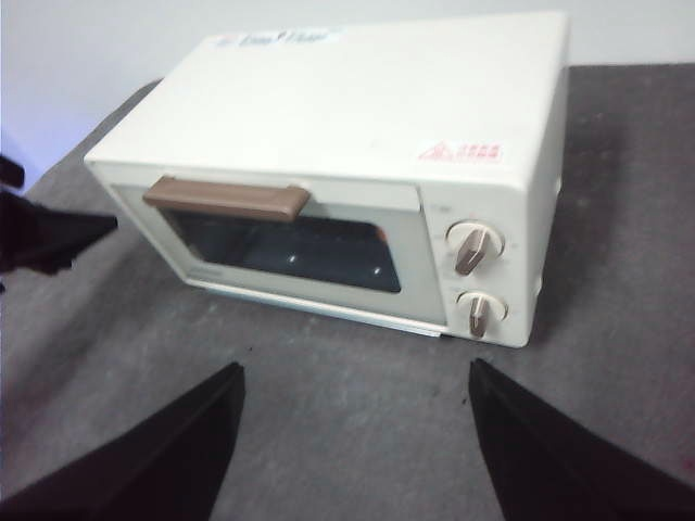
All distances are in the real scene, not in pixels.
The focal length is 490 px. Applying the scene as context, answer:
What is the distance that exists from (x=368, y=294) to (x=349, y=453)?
0.13m

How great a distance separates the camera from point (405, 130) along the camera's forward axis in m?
0.32

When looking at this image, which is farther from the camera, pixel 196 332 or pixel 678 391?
pixel 196 332

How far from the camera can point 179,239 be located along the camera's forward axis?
1.591 ft

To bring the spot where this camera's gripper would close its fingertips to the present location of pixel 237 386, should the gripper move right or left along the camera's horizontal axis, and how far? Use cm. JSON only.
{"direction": "left", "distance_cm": 2.9}

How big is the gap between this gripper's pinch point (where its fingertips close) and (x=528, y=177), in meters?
0.19

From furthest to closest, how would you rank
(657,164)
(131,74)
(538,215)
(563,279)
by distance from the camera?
(131,74) > (657,164) > (563,279) > (538,215)

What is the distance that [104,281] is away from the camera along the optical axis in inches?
24.32

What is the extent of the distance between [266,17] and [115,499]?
82.9 cm

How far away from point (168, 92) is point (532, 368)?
1.321 feet

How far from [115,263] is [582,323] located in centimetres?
55.1

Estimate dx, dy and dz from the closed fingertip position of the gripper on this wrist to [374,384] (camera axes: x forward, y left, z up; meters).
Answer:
(0.312, -0.015, -0.082)

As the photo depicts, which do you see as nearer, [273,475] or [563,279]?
[273,475]

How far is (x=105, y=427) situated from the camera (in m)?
0.47

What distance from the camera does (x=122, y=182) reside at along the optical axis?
0.43 metres

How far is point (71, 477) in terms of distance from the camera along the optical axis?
0.07 meters

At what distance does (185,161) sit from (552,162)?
27.7 cm

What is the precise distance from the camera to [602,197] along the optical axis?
1.684 feet

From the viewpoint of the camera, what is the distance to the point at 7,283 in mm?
663

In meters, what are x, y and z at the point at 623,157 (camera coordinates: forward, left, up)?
(0.542, -0.295, 0.112)

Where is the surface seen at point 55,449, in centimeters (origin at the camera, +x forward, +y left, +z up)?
(47.1, 28.8, -18.3)

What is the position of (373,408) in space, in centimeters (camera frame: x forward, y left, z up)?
(42.0, -1.4, -12.8)

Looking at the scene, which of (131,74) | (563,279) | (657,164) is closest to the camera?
(563,279)

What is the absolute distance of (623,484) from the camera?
7.0cm

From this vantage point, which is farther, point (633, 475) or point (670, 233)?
point (670, 233)

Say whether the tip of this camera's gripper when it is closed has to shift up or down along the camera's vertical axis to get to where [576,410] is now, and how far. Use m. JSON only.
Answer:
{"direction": "down", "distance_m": 0.088}

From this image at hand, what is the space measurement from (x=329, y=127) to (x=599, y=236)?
0.30 meters
